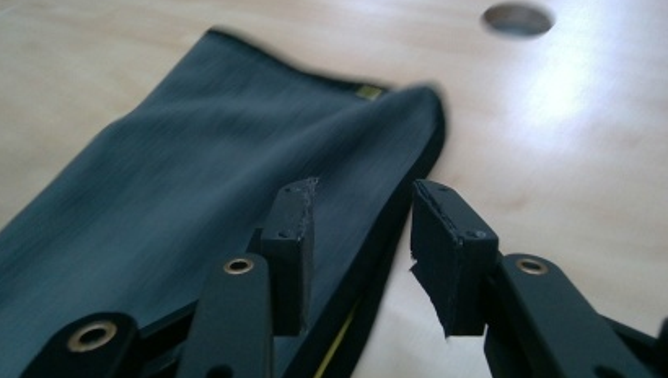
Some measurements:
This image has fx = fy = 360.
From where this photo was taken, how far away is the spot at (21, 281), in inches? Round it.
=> From where the picture was taken, the spot at (21, 281) is about 7 in away.
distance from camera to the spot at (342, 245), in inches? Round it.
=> The photo places the spot at (342, 245) at a depth of 7 in.
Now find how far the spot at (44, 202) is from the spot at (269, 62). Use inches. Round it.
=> The spot at (44, 202) lies at a distance from the spot at (269, 62) of about 7 in.
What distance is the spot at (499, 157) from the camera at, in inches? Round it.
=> The spot at (499, 157) sits 8 in from the camera.
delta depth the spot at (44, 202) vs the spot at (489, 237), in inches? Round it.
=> The extra depth of the spot at (44, 202) over the spot at (489, 237) is 5 in.
